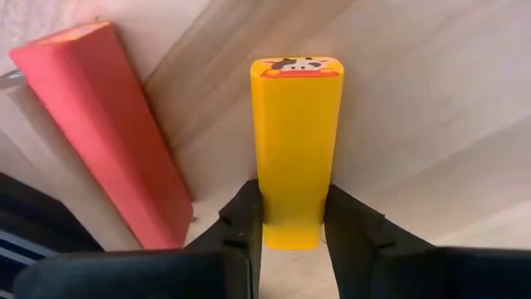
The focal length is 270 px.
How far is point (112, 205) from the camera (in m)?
0.091
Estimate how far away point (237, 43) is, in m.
0.080
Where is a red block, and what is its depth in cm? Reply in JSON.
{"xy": [109, 132], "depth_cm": 7.4}
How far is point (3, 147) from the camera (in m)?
0.102
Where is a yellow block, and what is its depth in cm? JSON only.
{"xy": [296, 142], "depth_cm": 8.3}
